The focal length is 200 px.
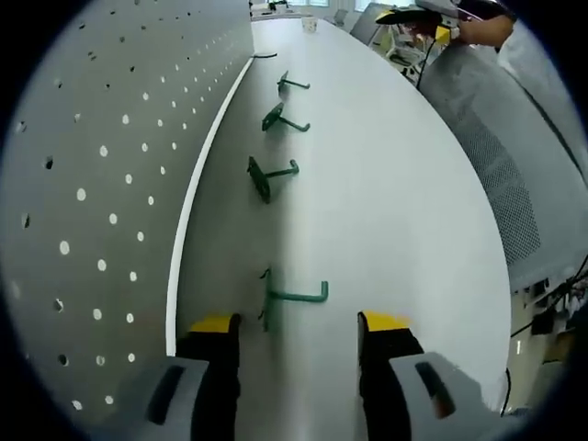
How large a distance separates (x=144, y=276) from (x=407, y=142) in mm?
286

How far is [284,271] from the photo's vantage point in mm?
136

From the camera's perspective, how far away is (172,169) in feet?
0.418

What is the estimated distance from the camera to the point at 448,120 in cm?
23.2

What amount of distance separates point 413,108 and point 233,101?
0.283 meters

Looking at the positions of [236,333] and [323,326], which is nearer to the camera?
[236,333]

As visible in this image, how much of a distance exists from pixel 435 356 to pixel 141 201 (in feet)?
0.578

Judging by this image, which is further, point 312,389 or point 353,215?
point 353,215

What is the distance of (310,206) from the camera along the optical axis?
15.7cm

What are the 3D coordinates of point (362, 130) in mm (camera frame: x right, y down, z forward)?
(77, -110, 199)

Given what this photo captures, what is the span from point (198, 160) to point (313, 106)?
0.157 m

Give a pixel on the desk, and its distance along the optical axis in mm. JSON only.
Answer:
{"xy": [404, 211], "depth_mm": 155}

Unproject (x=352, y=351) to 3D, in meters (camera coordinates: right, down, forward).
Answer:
(0.039, 0.089, 0.111)

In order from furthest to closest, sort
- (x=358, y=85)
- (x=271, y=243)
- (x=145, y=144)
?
(x=358, y=85), (x=271, y=243), (x=145, y=144)

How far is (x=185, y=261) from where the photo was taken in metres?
0.138

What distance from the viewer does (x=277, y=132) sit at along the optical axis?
0.196m

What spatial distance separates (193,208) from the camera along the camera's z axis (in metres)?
0.158

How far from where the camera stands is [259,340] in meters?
0.115
